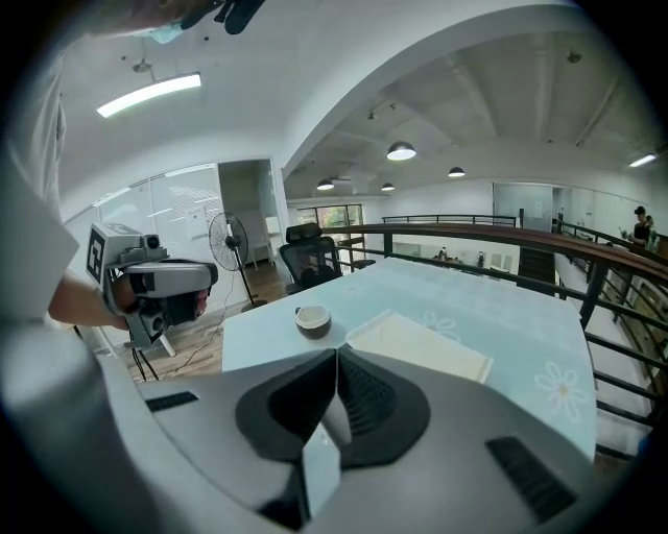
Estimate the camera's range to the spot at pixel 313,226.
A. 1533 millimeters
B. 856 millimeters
A
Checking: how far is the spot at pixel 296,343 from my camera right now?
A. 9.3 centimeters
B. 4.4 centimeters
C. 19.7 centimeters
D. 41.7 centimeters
D
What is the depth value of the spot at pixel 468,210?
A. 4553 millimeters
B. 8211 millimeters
A
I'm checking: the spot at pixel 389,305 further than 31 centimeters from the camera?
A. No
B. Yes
B
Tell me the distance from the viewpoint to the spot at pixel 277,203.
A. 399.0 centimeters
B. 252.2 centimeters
B
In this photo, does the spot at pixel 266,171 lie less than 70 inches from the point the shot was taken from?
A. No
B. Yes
A
